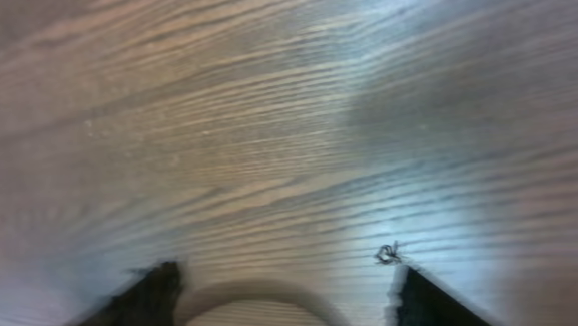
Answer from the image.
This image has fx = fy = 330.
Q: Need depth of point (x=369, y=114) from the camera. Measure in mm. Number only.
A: 204
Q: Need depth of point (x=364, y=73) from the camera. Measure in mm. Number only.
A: 196
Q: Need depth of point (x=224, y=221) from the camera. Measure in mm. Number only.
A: 286
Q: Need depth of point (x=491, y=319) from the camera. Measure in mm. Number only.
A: 228
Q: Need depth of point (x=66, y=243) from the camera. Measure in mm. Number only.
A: 397
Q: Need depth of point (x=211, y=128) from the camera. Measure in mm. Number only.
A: 253
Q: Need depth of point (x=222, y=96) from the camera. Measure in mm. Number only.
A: 238
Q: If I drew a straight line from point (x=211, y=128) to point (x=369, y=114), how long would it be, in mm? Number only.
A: 121
